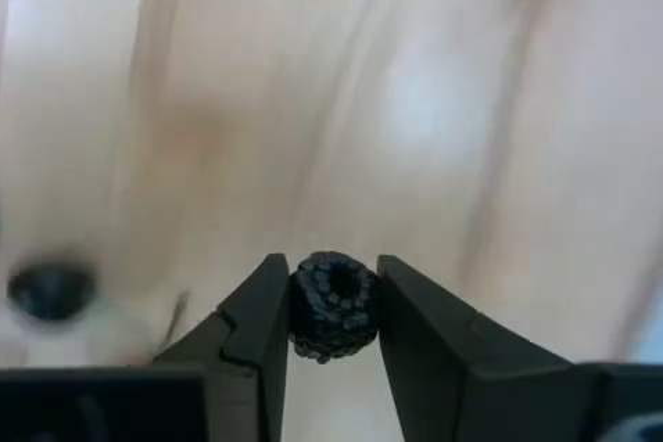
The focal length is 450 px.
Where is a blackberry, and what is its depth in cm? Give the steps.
Location: (336, 298)
Edge pixels: (334, 252), (334, 358)
Size in pixels = 358 − 252 = 106 px
Real size ≈ 2.3 cm
Distance = focal length × real size ÷ size in pixels = 450 × 2.3 ÷ 106 = 9.8 cm
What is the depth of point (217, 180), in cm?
16.7
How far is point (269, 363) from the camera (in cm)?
6.9
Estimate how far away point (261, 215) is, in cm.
16.7
